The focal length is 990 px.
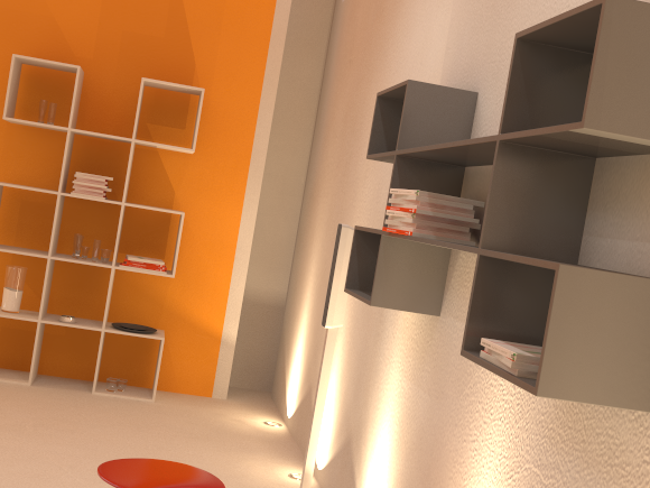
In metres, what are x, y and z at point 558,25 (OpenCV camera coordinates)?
(0.51, -0.48, 2.19)

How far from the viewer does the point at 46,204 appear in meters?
6.46

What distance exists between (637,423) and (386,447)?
193 cm

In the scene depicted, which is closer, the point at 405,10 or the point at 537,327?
the point at 537,327

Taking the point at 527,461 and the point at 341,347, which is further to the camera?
the point at 341,347

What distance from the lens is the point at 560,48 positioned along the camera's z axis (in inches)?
95.3

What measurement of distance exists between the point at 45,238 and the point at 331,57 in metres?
2.28

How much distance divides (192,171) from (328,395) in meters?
2.15

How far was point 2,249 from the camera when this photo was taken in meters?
6.04

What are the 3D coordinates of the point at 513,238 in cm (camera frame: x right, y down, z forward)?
(46, -1, 243)

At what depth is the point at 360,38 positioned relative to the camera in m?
5.86

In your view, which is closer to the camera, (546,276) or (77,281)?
(546,276)

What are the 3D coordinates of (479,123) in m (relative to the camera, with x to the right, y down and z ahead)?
(0.52, -0.41, 3.40)

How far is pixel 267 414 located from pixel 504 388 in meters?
3.86

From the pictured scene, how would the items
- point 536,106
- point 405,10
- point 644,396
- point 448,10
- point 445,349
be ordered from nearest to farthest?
point 644,396
point 536,106
point 445,349
point 448,10
point 405,10

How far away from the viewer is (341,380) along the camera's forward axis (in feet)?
16.0

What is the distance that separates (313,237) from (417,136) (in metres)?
2.99

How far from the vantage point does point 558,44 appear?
7.84ft

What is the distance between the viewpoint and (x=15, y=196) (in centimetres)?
642

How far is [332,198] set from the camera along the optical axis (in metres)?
5.93

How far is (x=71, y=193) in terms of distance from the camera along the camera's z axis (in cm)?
609

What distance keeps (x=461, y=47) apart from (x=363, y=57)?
1.95 metres

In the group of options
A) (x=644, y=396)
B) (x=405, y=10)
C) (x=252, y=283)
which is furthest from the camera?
(x=252, y=283)
